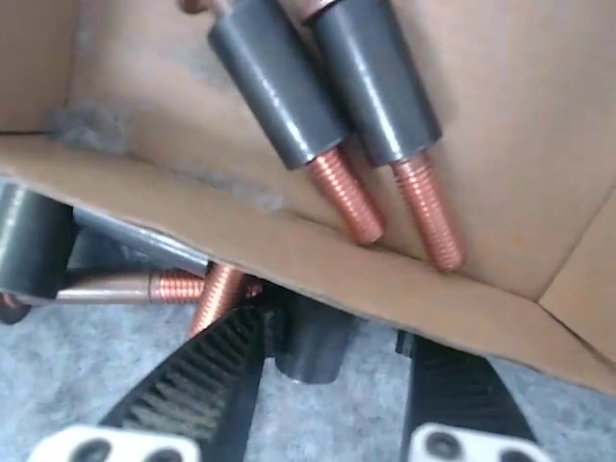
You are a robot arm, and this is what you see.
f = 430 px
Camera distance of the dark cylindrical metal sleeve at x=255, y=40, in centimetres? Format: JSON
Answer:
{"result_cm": 9.3}
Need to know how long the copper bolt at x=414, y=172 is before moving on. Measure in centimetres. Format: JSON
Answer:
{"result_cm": 3.1}
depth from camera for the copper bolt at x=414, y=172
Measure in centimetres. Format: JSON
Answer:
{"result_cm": 10.4}
